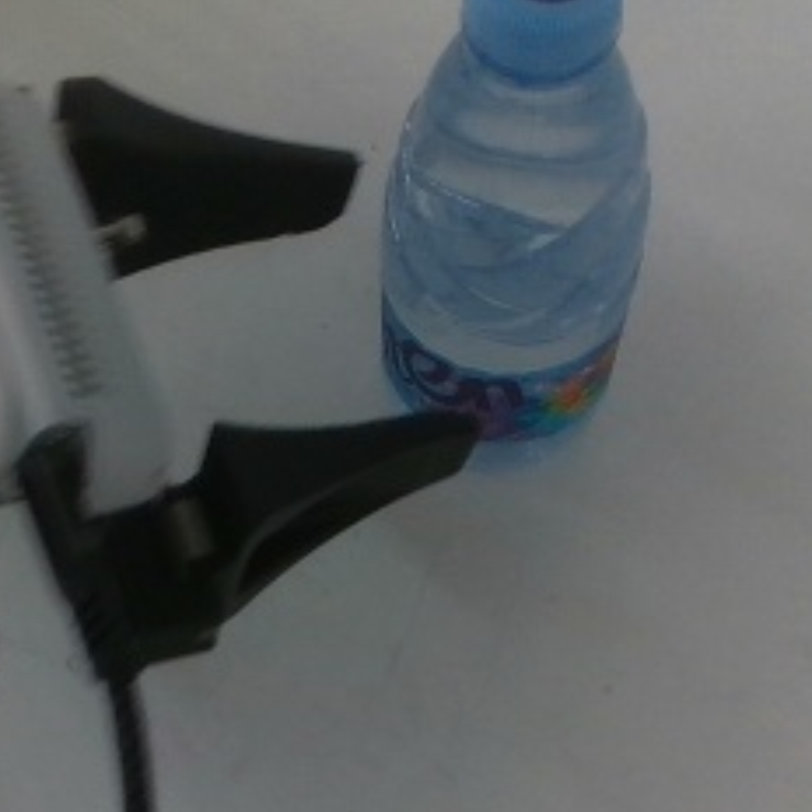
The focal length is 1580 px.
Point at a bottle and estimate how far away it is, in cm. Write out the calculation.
Location: (519, 243)
Edges: (386, 194), (649, 194)
Size in the image = 649 - 386 = 263 px
Actual size ≈ 5.8 cm
Depth = focal length * actual size / size in the image = 1580 * 5.8 / 263 = 34.8 cm
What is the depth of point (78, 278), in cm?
25.9
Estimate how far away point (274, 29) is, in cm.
50.3
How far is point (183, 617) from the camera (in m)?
0.31
